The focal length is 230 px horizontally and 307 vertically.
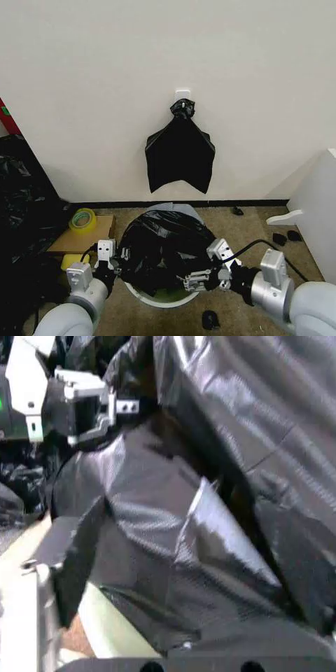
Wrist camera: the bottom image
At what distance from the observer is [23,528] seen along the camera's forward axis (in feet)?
2.374

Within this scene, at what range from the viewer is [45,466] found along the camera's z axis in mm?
745

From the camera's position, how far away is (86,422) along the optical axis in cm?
27.2

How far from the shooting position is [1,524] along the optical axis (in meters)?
0.722

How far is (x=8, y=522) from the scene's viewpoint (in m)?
0.721

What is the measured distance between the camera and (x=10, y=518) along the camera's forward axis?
71.7 cm

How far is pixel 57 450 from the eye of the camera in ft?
2.396
